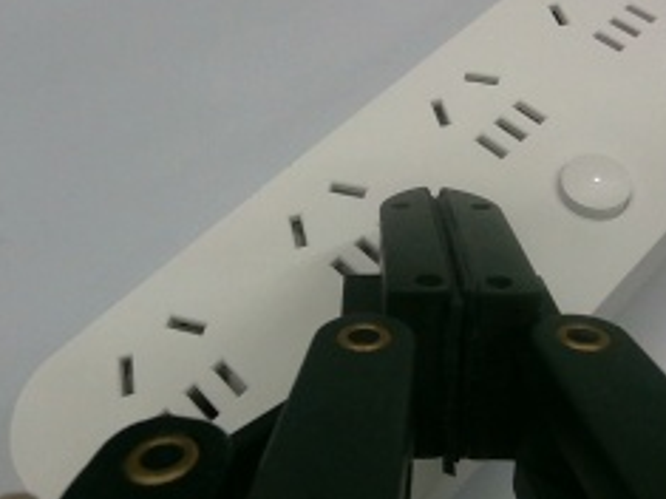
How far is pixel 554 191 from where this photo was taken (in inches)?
4.81

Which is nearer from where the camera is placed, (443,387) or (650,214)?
(443,387)

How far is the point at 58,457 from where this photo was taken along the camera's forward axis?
10.9 cm

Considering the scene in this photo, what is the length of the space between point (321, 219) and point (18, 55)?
0.481ft

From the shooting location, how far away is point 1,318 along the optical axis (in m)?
0.163

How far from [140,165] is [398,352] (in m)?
0.132

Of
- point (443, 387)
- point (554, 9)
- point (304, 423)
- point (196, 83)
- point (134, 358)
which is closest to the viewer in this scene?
point (304, 423)

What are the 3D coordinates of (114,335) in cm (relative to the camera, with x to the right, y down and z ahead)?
(-4.1, 1.6, 12.0)

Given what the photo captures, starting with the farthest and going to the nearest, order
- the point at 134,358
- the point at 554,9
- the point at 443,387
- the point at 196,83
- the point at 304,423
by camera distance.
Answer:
the point at 196,83, the point at 554,9, the point at 134,358, the point at 443,387, the point at 304,423

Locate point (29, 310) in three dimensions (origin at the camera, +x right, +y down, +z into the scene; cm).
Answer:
(-7.6, 1.6, 16.3)

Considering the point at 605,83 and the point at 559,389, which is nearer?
the point at 559,389

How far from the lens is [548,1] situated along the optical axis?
0.149m

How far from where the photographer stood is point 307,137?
181 millimetres

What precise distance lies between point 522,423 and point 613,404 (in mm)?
21

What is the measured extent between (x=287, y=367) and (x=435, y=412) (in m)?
0.035

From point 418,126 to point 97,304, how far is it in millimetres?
92

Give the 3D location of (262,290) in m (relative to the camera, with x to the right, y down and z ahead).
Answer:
(-0.013, 0.008, 0.120)

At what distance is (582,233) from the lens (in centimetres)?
11.6

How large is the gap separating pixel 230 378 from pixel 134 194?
3.30 inches

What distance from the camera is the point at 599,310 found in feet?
0.367

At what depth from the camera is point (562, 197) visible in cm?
12.0

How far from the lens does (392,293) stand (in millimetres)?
82
